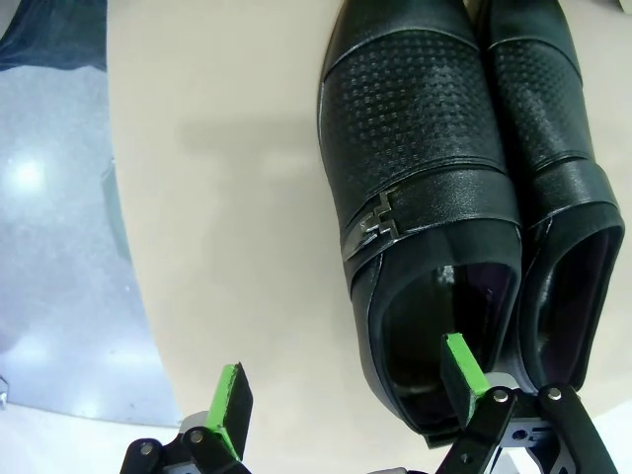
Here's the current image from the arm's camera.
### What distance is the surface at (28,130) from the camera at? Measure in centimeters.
About 97.2 centimeters.

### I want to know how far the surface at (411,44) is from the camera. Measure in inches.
Depth: 6.0 inches.

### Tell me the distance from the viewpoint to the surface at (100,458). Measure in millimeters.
Approximately 1492 millimeters.

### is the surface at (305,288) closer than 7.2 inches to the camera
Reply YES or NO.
NO

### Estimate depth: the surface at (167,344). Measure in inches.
9.7 inches.

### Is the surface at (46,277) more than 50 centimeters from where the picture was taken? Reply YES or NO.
YES

